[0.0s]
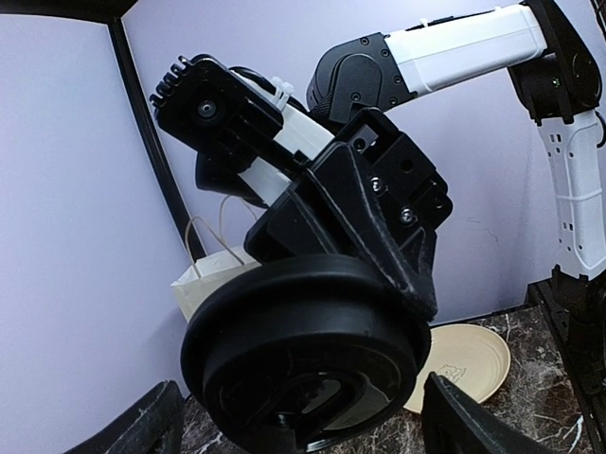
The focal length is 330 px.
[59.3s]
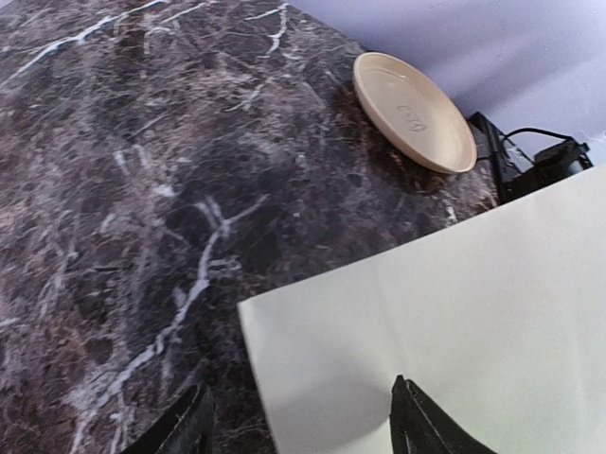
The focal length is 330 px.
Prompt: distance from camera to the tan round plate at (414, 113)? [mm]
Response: about 399 millimeters

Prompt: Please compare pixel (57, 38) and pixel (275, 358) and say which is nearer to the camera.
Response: pixel (275, 358)

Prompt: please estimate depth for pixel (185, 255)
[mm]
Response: about 201 millimeters

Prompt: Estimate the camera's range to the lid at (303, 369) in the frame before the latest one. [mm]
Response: about 83 millimeters

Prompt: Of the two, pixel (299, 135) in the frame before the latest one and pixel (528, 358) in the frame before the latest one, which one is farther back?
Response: pixel (528, 358) in the frame before the latest one

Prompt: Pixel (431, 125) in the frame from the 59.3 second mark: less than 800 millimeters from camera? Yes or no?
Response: yes

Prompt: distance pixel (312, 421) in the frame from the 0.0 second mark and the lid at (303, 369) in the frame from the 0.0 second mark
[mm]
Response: about 31 millimeters

